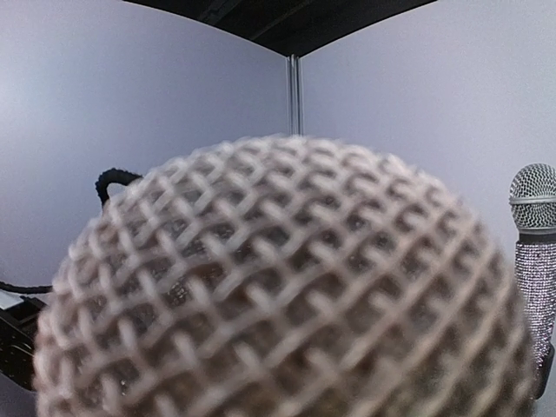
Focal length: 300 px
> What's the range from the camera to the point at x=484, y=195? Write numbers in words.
Forty-seven centimetres
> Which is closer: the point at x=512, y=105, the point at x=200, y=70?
The point at x=512, y=105
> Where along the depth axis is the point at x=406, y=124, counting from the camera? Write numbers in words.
Sixty centimetres
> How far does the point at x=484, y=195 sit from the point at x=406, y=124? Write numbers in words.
Twenty-three centimetres
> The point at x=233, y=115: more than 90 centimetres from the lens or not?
No
